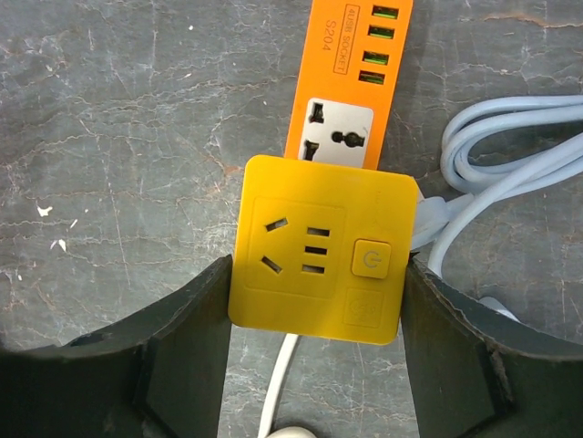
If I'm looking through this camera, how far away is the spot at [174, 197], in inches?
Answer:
About 10.0 in from the camera.
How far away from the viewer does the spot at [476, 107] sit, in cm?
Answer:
Roughly 20.2 cm.
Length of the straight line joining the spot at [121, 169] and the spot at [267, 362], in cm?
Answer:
Roughly 15.5 cm in a straight line.
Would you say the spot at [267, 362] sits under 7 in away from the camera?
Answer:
No.
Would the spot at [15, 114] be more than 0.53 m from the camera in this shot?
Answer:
No.
